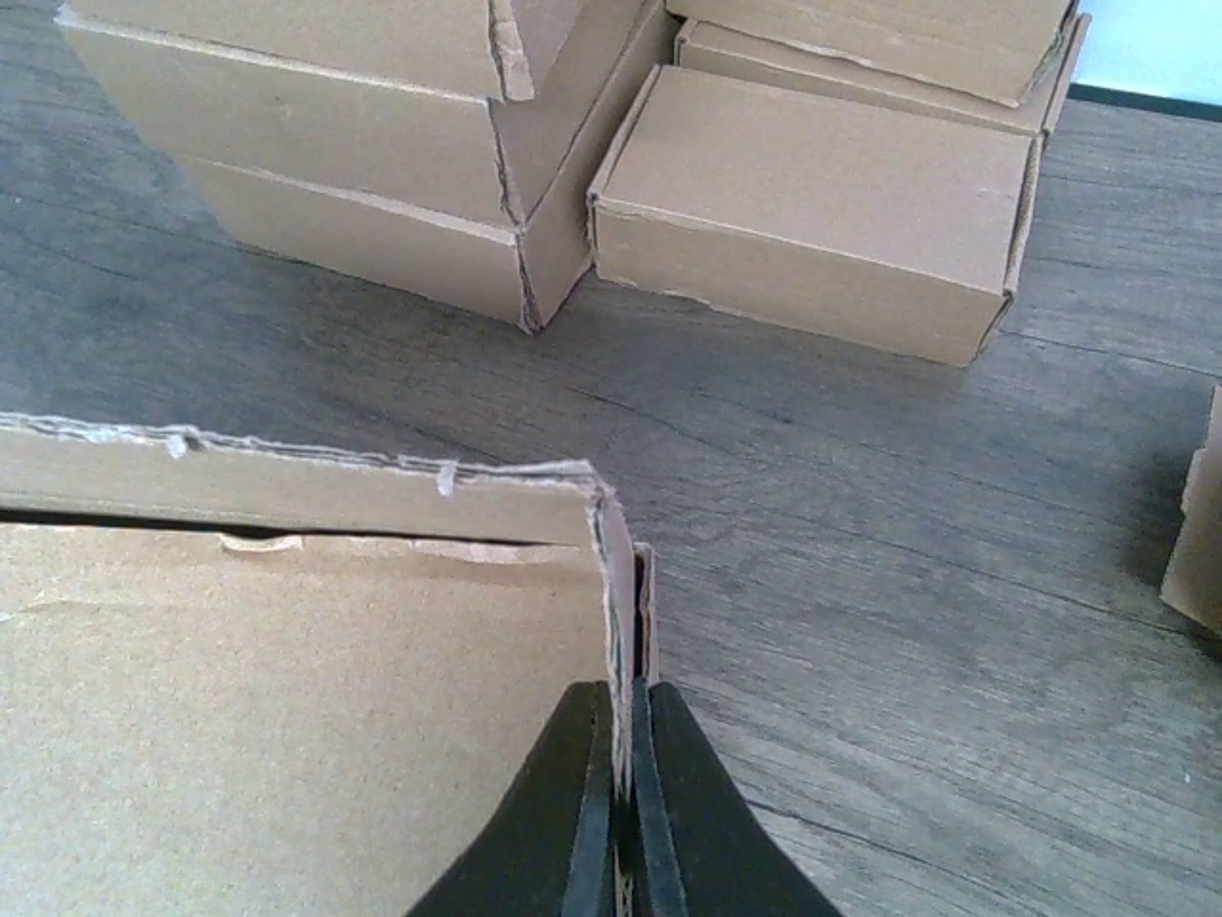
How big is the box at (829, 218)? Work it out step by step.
True span ≈ 18.1 cm
Opposite edges: (598, 174), (1020, 255)
Span in the image = √((1020 - 598)² + (255 - 174)²) = 430 px
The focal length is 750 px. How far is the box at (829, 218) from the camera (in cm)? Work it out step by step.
Depth = focal length · true span / span in the image = 750 · 18.1 / 430 = 31.6 cm
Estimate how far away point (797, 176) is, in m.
0.326
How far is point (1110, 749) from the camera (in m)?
0.267
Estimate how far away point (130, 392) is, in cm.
35.7
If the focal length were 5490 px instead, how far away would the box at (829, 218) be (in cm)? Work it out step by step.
Depth = focal length · true span / span in the image = 5490 · 18.1 / 430 = 231.1 cm
